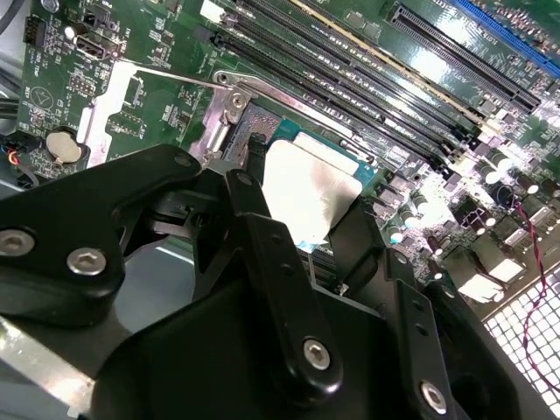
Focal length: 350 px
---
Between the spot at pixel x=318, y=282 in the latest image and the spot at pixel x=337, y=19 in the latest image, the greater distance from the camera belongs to the spot at pixel x=318, y=282 in the latest image.
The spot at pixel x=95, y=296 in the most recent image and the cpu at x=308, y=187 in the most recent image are 99 mm apart.
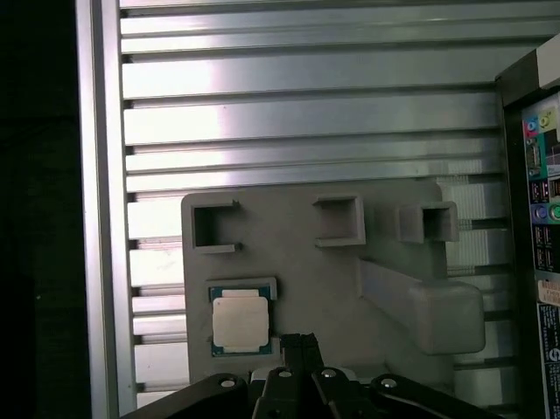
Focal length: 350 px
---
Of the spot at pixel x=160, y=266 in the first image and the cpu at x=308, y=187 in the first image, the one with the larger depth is the spot at pixel x=160, y=266 in the first image.
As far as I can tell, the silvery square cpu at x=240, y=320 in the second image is 268 mm from the camera.
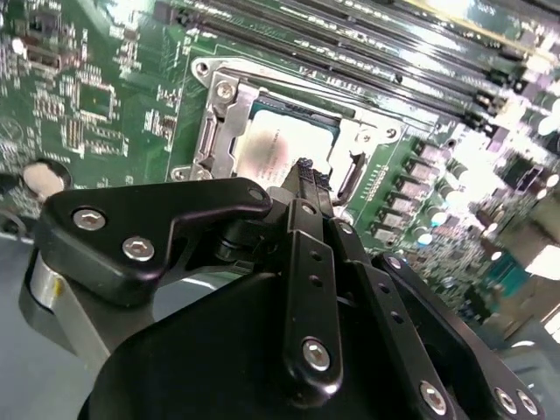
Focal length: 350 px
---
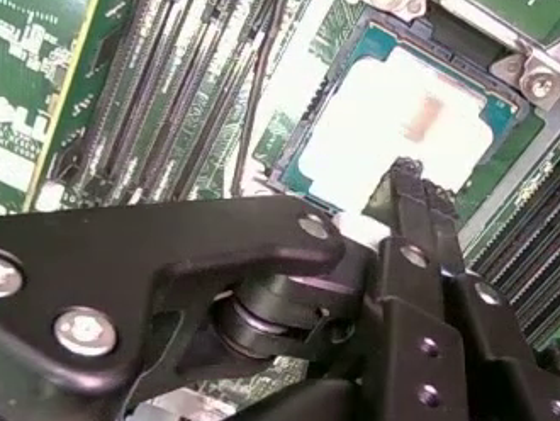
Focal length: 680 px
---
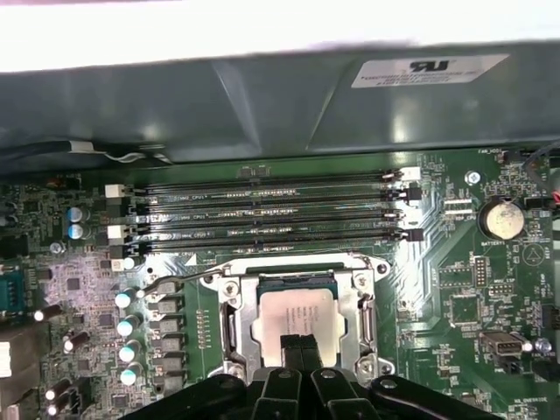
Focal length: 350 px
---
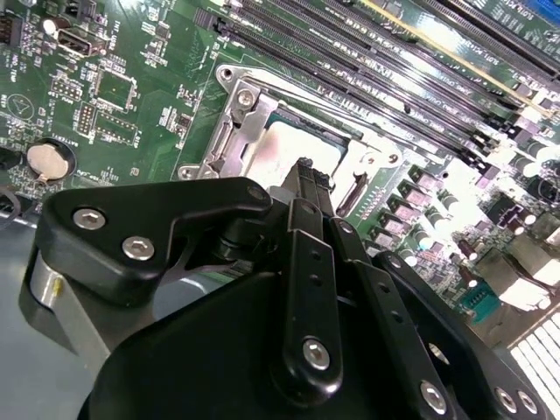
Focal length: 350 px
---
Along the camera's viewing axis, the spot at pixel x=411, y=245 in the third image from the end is 122 mm out.
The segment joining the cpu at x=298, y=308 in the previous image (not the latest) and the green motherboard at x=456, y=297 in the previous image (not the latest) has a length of 88 mm.
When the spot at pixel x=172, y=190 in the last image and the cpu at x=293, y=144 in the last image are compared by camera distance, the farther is the cpu at x=293, y=144 in the last image.
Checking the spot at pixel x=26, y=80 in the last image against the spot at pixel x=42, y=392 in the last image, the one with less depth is the spot at pixel x=26, y=80 in the last image.
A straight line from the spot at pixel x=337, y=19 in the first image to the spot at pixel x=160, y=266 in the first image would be 176 mm long.
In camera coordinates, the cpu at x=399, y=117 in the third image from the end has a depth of 178 mm.
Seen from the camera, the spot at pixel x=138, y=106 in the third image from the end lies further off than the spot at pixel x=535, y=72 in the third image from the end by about 25 mm.
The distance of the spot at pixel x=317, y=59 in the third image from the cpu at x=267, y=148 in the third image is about 45 mm.
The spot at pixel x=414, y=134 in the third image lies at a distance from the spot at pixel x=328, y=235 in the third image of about 85 mm.
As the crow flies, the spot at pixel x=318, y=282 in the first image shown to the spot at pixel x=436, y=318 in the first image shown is 150 mm.
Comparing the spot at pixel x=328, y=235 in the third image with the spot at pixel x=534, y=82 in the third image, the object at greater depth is the spot at pixel x=534, y=82 in the third image.
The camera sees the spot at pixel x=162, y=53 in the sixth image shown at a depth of 156 mm.
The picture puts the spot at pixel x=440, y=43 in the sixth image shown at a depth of 153 mm.
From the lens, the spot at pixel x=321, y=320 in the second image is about 285 mm away.
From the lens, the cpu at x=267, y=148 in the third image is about 166 mm away.
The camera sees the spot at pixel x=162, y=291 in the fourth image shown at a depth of 89 mm.
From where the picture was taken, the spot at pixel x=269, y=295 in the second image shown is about 273 mm away.
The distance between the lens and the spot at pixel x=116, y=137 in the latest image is 176 mm.
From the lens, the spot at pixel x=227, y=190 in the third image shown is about 106 mm away.
